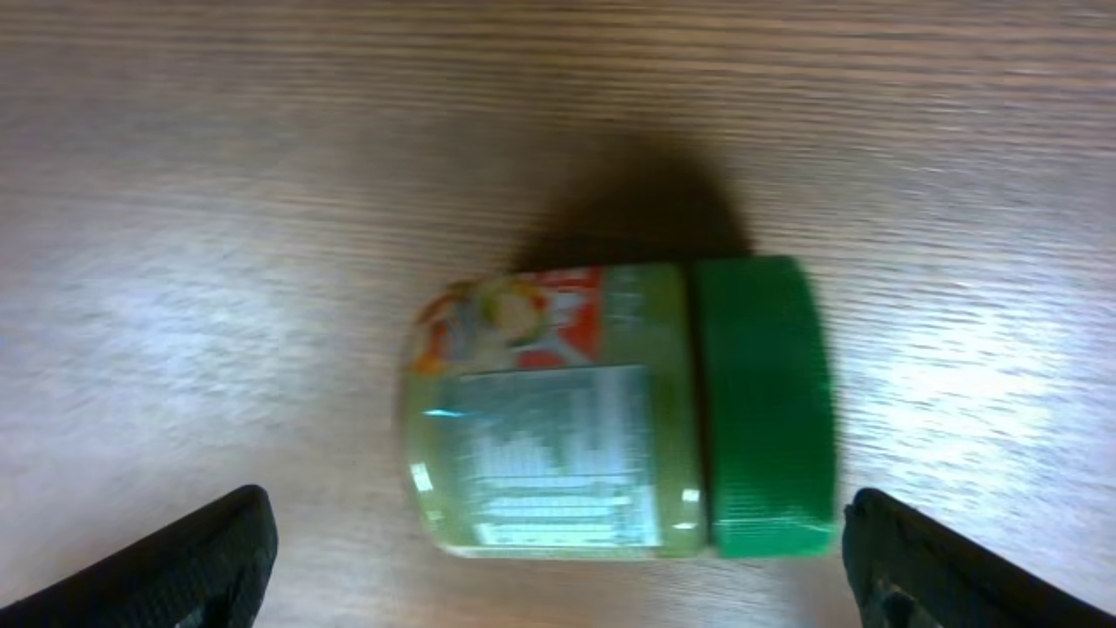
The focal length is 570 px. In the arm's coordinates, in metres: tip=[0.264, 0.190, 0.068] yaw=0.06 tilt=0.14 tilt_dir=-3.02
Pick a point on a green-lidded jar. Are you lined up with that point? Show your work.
Green-lidded jar: pixel (576, 365)
Where the gripper would land: (563, 464)
Offset right in the picture ≈ 0.001 m
Offset up in the picture ≈ 0.016 m
Picture right, in the arm's axes = (cos(yaw), sin(yaw)) = (cos(0.06), sin(0.06)) = (0.998, 0.060)
Picture up, in the arm's axes = (-sin(yaw), cos(yaw)) = (-0.060, 0.998)
Move = offset right × picture right + offset up × picture up = 0.001 × (0.998, 0.060) + 0.016 × (-0.060, 0.998) = (0.000, 0.016) m
New position = tip + move = (0.264, 0.190) + (0.000, 0.016) = (0.264, 0.206) m
Distance to move = √(0.000² + 0.016²) = 0.016 m
Lined up (within 0.02 m)? 0.016 < 0.02, so yes
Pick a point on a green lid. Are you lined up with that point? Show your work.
Green lid: pixel (773, 480)
Where the gripper would land: (563, 464)
Offset right in the picture ≈ 0.038 m
Offset up in the picture ≈ 0.000 m
Picture right, in the arm's axes = (cos(yaw), sin(yaw)) = (cos(0.06), sin(0.06)) = (0.998, 0.060)
Picture up, in the arm's axes = (-sin(yaw), cos(yaw)) = (-0.060, 0.998)
Move = offset right × picture right + offset up × picture up = 0.038 × (0.998, 0.060) + 0.000 × (-0.060, 0.998) = (0.038, 0.002) m
New position = tip + move = (0.264, 0.190) + (0.038, 0.002) = (0.302, 0.192) m
Distance to move = √(0.038² + 0.002²) = 0.038 m
Lined up (within 0.02 m)? 0.038 ≥ 0.02, so no
